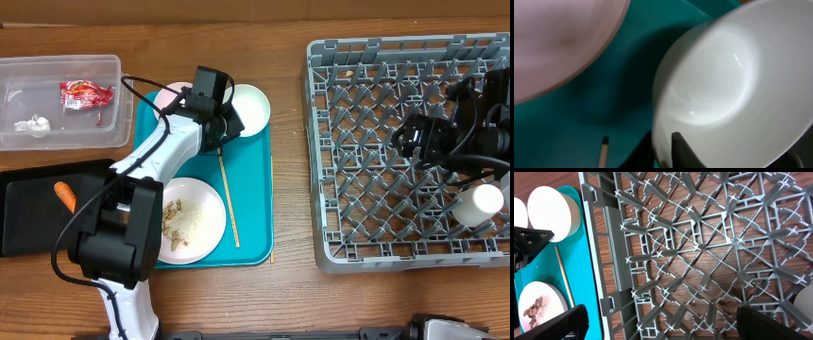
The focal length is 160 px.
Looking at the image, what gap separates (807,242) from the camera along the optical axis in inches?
9.31

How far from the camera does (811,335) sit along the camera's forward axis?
0.776ft

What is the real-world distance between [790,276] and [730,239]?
10.0 centimetres

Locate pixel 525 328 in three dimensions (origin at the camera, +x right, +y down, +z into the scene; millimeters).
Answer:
(-402, 212, 455)

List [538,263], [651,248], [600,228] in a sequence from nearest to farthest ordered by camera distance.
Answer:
[651,248], [600,228], [538,263]

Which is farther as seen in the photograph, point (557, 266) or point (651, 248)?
point (557, 266)

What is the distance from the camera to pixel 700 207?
0.286m

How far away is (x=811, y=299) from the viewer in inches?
7.65

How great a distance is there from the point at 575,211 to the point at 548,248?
0.161m

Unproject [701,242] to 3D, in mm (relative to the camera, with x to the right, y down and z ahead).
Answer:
(68, -24, 278)

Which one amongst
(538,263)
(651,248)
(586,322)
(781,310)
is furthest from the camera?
(538,263)

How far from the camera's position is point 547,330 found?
62mm

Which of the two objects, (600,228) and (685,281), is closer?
(685,281)

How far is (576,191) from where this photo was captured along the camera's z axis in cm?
36.5

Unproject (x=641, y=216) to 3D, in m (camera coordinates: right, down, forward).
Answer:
(-0.046, -0.083, 0.330)

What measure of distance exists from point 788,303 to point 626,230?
262 millimetres

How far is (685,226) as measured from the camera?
0.965 ft

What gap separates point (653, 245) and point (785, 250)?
21.4cm

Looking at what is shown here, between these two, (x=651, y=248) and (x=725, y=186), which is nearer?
(x=725, y=186)

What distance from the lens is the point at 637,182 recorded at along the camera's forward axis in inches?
12.32

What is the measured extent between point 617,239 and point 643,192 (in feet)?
0.363

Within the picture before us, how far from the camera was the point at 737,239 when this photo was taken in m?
0.257

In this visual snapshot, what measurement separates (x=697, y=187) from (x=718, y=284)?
0.177 meters
